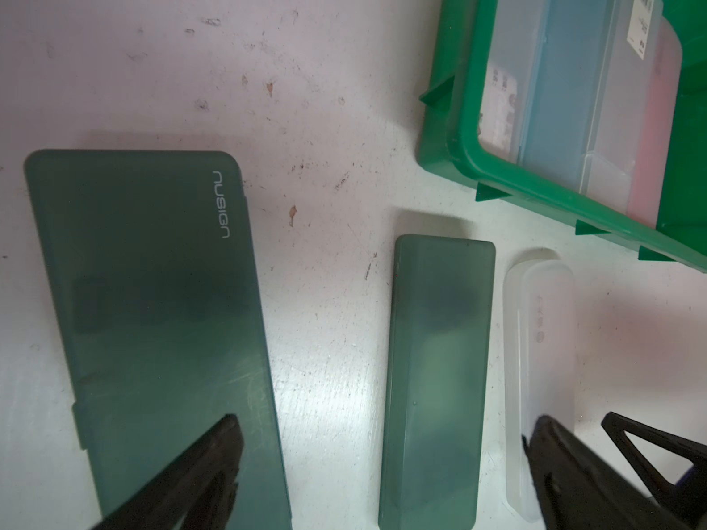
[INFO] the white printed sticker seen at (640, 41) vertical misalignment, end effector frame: Up: 133 mm.
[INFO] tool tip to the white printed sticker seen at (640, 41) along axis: 264 mm.
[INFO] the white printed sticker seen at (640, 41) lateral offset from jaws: Right: 232 mm.
